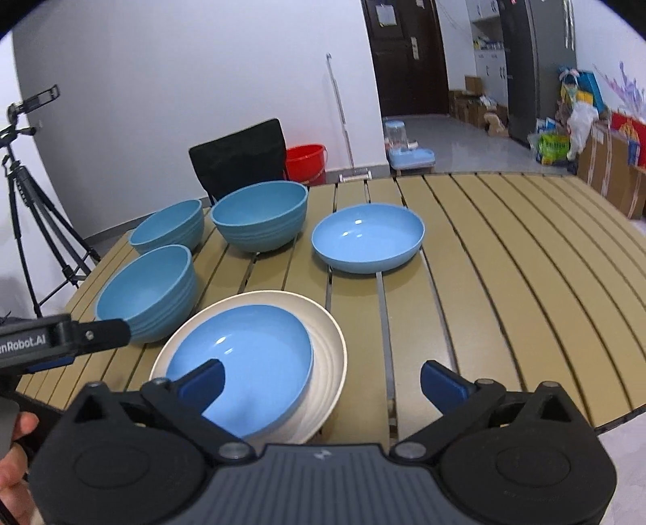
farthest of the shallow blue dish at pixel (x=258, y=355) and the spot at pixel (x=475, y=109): The spot at pixel (x=475, y=109)
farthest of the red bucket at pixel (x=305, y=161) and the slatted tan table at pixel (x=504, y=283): The red bucket
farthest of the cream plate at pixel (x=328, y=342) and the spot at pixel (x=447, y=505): The cream plate at pixel (x=328, y=342)
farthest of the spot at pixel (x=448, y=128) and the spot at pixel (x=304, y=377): The spot at pixel (x=448, y=128)
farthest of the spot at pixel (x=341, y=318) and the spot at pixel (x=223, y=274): The spot at pixel (x=223, y=274)
